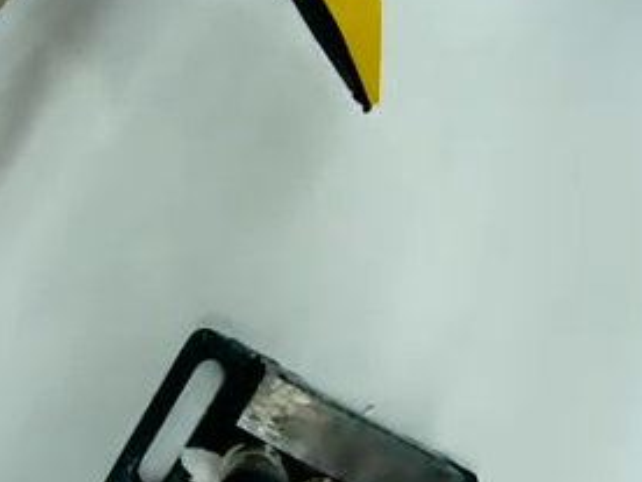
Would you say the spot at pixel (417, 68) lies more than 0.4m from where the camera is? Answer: Nope
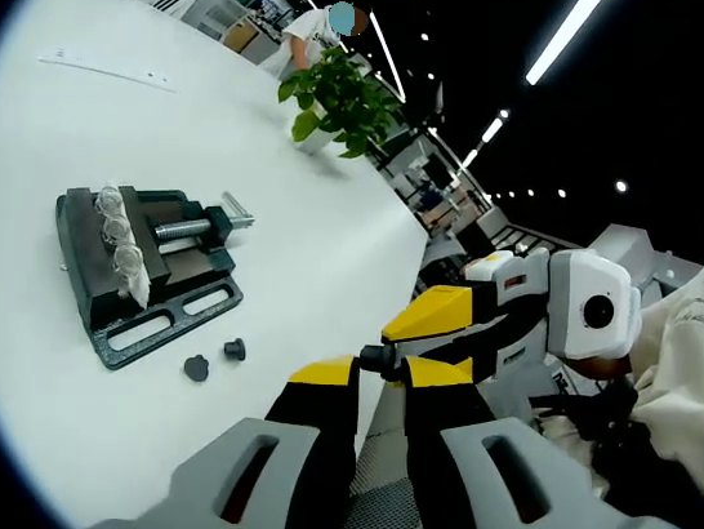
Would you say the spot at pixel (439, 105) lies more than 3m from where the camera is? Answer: Nope
